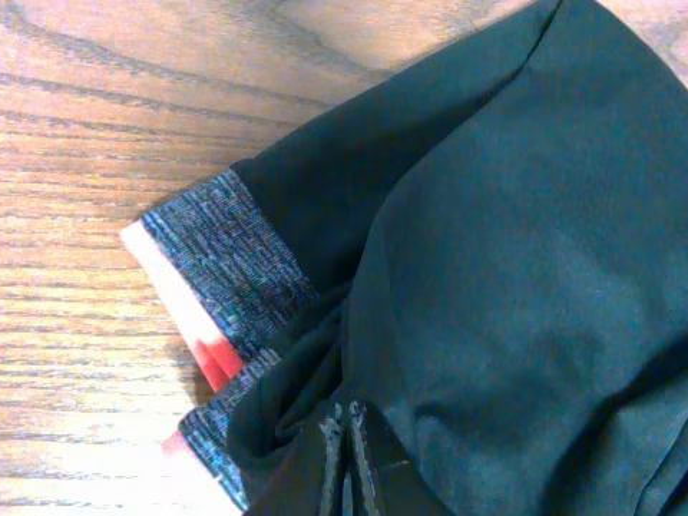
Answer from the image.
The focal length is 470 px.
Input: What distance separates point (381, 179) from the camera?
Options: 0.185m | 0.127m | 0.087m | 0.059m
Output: 0.185m
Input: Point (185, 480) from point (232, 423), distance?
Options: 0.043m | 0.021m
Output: 0.043m
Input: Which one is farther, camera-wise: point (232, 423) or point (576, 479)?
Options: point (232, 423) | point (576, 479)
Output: point (576, 479)
